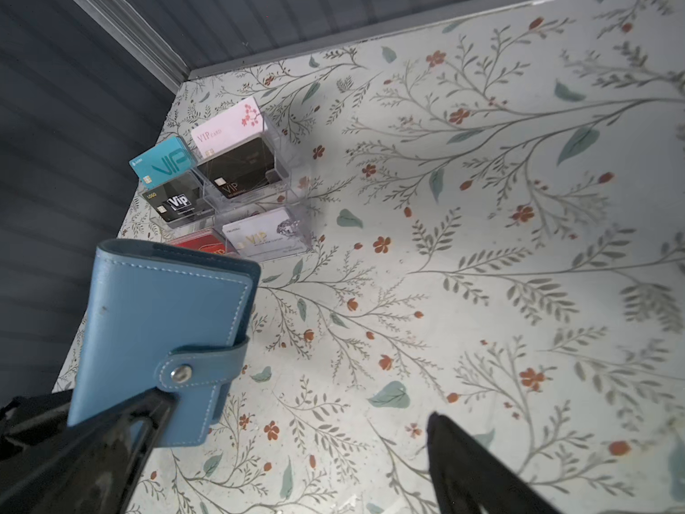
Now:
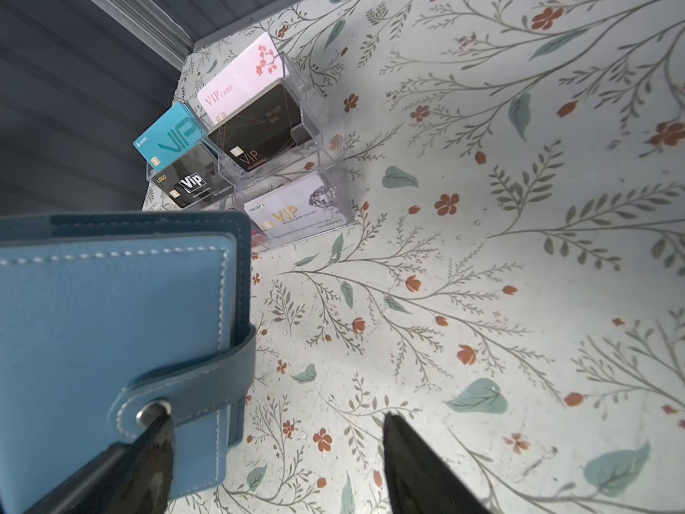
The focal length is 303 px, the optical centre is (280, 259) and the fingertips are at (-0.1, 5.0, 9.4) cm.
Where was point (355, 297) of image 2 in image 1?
[308, 312]
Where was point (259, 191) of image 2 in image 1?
[237, 215]
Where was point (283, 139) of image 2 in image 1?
[259, 176]
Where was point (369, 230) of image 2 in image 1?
[323, 258]
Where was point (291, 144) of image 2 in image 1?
[265, 182]
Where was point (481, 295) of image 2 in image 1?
[399, 317]
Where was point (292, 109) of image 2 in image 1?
[268, 156]
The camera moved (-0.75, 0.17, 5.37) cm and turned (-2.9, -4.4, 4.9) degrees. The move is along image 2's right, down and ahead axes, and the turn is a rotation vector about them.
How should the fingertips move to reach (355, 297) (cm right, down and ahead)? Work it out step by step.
In image 1: (308, 312)
Lens distortion: small
Corrected for the turn = (308, 312) rotated by (2.9, 4.4, -4.9) degrees = (335, 293)
Disparity in x = 335 - 355 = -20 px
Pixels from centre = 335 - 280 = 55 px
Depth = (focal length * move right - pixels from centre * move ahead) / disparity = (303 * (-0.75) - 55 * 5.37) / (-20) = (-227.25 - 295.35) / (-20) = -522.6 / (-20) = 26.1 cm
Right of the camera ≈ 6.5 cm
Down from the camera ≈ 3.1 cm
Offset = (right, down, depth) - fingertips = (6.5, 3.1, 26.1) - (-0.1, 5.0, 9.4) = (6.6, -1.9, 16.7) cm
Between the fingers? no
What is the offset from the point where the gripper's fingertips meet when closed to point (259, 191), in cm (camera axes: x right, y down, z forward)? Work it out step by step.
In image 1: (237, 215)
Lens distortion: small
Corrected for the turn = (237, 215) rotated by (2.9, 4.4, -4.9) degrees = (256, 203)
Disparity in y = 203 - 191 = 12 px
Pixels from centre = 203 - 259 = -56 px
Depth = (focal length * move down - pixels from centre * move ahead) / disparity = (303 * 0.17 - (-56) * 5.37) / 12 = (51.51 - (-300.72)) / 12 = 352.23 / 12 = 29.4 cm
Right of the camera ≈ -2.0 cm
Down from the camera ≈ -6.2 cm
Offset = (right, down, depth) - fingertips = (-2.0, -6.2, 29.4) - (-0.1, 5.0, 9.4) = (-1.9, -11.2, 20.0) cm
Between the fingers? no
